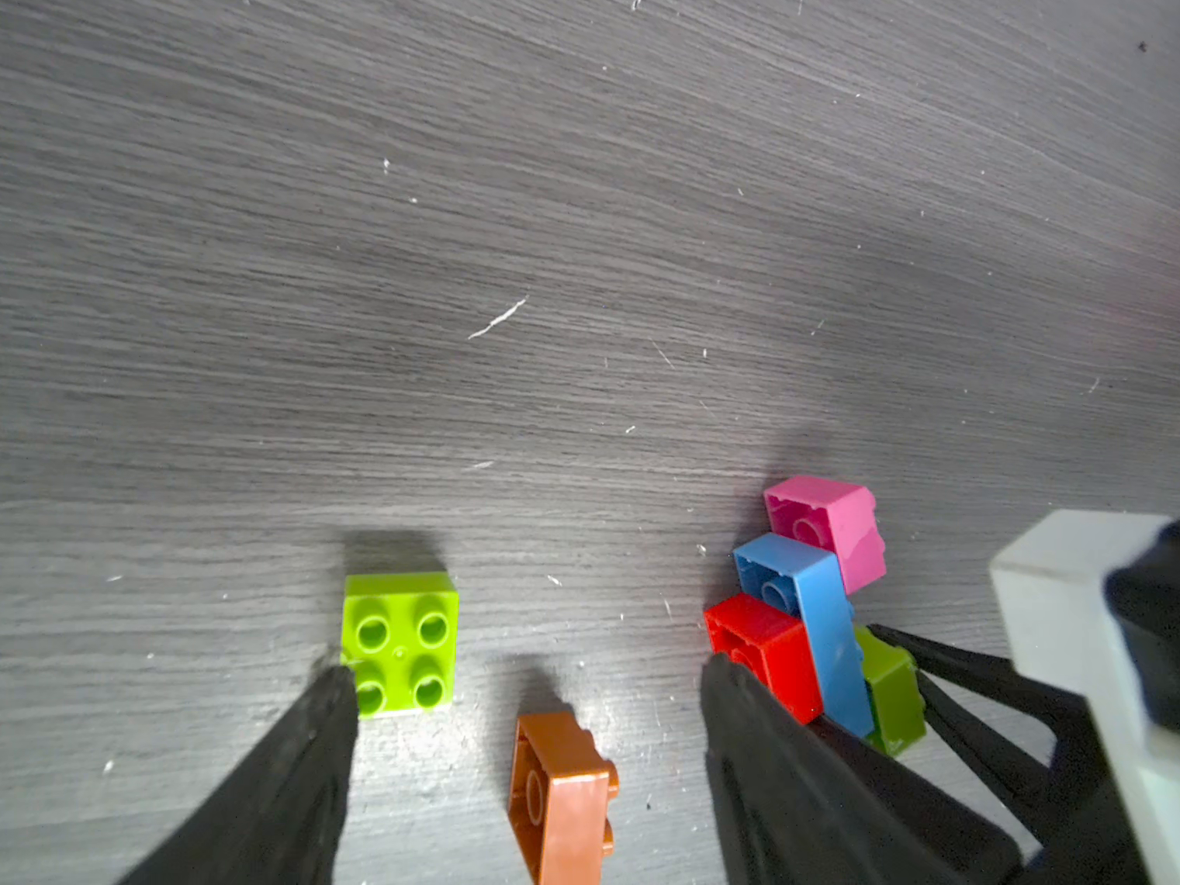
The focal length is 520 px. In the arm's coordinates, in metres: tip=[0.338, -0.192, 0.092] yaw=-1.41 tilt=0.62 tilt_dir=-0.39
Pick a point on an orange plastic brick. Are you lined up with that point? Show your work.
Orange plastic brick: pixel (565, 779)
Going straight down, the gripper lands at: (455, 610)
Error right in the picture ≈ 0.028 m
Error up in the picture ≈ -0.043 m
Picture right, in the arm's axes = (cos(yaw), sin(yaw)) = (cos(-1.41), sin(-1.41)) = (0.160, -0.987)
Picture up, in the arm's axes = (-sin(yaw), cos(yaw)) = (0.987, 0.160)
Move = error right · picture right + error up · picture up = 0.028 · (0.160, -0.987) + (-0.043) · (0.987, 0.160) = (-0.038, -0.035) m
Target = tip + move = (0.338, -0.192) + (-0.038, -0.035) = (0.300, -0.227) m
Length of the move = √((-0.038)² + (-0.035)²) = 0.052 m
Lined up (within 0.02 m)? 0.052 ≥ 0.02, so no
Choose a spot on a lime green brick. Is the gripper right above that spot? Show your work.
Lime green brick: pixel (399, 630)
Going straight down, the gripper lands at: (455, 610)
Error right in the picture ≈ -0.015 m
Error up in the picture ≈ -0.004 m
Picture right, in the arm's axes = (cos(yaw), sin(yaw)) = (cos(-1.41), sin(-1.41)) = (0.160, -0.987)
Picture up, in the arm's axes = (-sin(yaw), cos(yaw)) = (0.987, 0.160)
Move = error right · picture right + error up · picture up = -0.015 · (0.160, -0.987) + (-0.004) · (0.987, 0.160) = (-0.006, 0.014) m
Target = tip + move = (0.338, -0.192) + (-0.006, 0.014) = (0.332, -0.178) m
Length of the move = √((-0.006)² + 0.014²) = 0.015 m
Lined up (within 0.02 m)? 0.015 < 0.02, so yes
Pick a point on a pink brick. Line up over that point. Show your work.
Pink brick: pixel (818, 511)
Going straight down, the gripper lands at: (455, 610)
Error right in the picture ≈ 0.128 m
Error up in the picture ≈ 0.020 m
Picture right, in the arm's axes = (cos(yaw), sin(yaw)) = (cos(-1.41), sin(-1.41)) = (0.160, -0.987)
Picture up, in the arm's axes = (-sin(yaw), cos(yaw)) = (0.987, 0.160)
Move = error right · picture right + error up · picture up = 0.128 · (0.160, -0.987) + 0.020 · (0.987, 0.160) = (0.040, -0.123) m
Target = tip + move = (0.338, -0.192) + (0.040, -0.123) = (0.378, -0.315) m
Length of the move = √(0.040² + (-0.123)²) = 0.129 m
Lined up before moving (within 0.02 m)? 0.129 ≥ 0.02, so no
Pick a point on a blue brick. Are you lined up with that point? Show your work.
Blue brick: pixel (787, 572)
Going straight down, the gripper lands at: (455, 610)
Error right in the picture ≈ 0.113 m
Error up in the picture ≈ 0.001 m
Picture right, in the arm's axes = (cos(yaw), sin(yaw)) = (cos(-1.41), sin(-1.41)) = (0.160, -0.987)
Picture up, in the arm's axes = (-sin(yaw), cos(yaw)) = (0.987, 0.160)
Move = error right · picture right + error up · picture up = 0.113 · (0.160, -0.987) + 0.001 · (0.987, 0.160) = (0.019, -0.111) m
Target = tip + move = (0.338, -0.192) + (0.019, -0.111) = (0.357, -0.303) m
Length of the move = √(0.019² + (-0.111)²) = 0.113 m
Lined up (within 0.02 m)? 0.113 ≥ 0.02, so no
